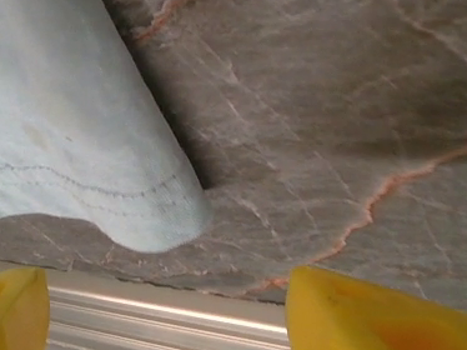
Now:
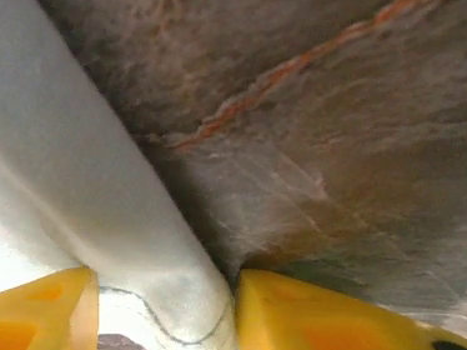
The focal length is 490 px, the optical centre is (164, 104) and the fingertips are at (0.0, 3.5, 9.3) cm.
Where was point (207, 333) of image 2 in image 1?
[156, 184]
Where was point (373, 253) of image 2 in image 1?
[276, 135]
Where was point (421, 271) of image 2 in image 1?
[310, 152]
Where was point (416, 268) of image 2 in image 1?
[307, 148]
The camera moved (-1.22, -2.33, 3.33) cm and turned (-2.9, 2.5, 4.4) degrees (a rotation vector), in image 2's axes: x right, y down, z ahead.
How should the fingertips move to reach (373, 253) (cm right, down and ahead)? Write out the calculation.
In image 1: (276, 135)
Lens distortion: small
Corrected for the turn = (276, 135) rotated by (2.9, -2.5, -4.4) degrees = (255, 102)
Shift in y = 102 - 253 = -151 px
Pixels from centre = 102 - 104 = -2 px
Depth = (focal length × move down - pixels from centre × move ahead) / shift = (490 × (-2.33) - (-2) × 3.33) / (-151) = (-1141.7 - (-6.66)) / (-151) = -1135.04 / (-151) = 7.5 cm
Right of the camera = (x - centre x) × depth / focal length = (373 - 164) × 7.5 / 490 = 3.2 cm
Down from the camera = (y - centre y) × depth / focal length = (253 - 104) × 7.5 / 490 = 2.3 cm
Offset = (right, down, depth) - fingertips = (3.2, 2.3, 7.5) - (0.0, 3.5, 9.3) = (3.2, -1.2, -1.8) cm
Between the fingers? no
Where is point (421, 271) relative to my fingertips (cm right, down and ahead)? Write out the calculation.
In image 1: (310, 152)
Lens distortion: small
Corrected for the turn = (310, 152) rotated by (2.9, -2.5, -4.4) degrees = (289, 116)
Shift in y = 116 - 271 = -155 px
Pixels from centre = 116 - 104 = 12 px
Depth = (focal length × move down - pixels from centre × move ahead) / shift = (490 × (-2.33) - 12 × 3.33) / (-155) = (-1141.7 - 39.96) / (-155) = -1181.66 / (-155) = 7.6 cm
Right of the camera = (x - centre x) × depth / focal length = (421 - 164) × 7.6 / 490 = 4.0 cm
Down from the camera = (y - centre y) × depth / focal length = (271 - 104) × 7.6 / 490 = 2.6 cm
Offset = (right, down, depth) - fingertips = (4.0, 2.6, 7.6) - (0.0, 3.5, 9.3) = (4.0, -0.9, -1.7) cm
Between the fingers? maybe
